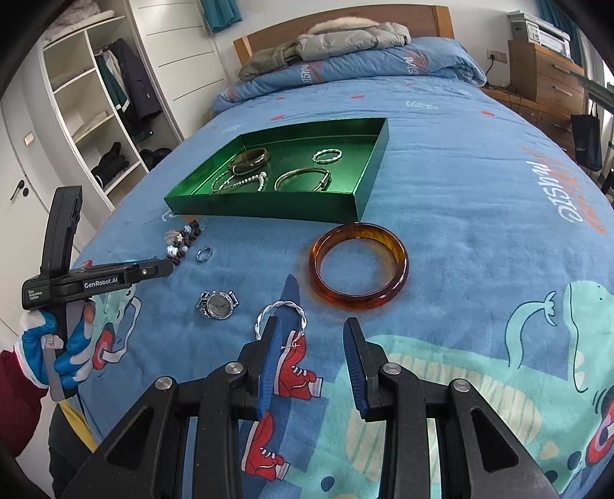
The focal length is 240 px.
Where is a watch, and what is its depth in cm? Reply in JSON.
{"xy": [218, 305], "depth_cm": 18.5}
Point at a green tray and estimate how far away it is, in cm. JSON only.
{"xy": [361, 139], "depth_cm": 33.0}
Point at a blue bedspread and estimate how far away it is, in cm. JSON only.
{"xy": [506, 231], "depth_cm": 16.0}
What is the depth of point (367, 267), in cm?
17.8
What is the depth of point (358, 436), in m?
0.106
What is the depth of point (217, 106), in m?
1.136
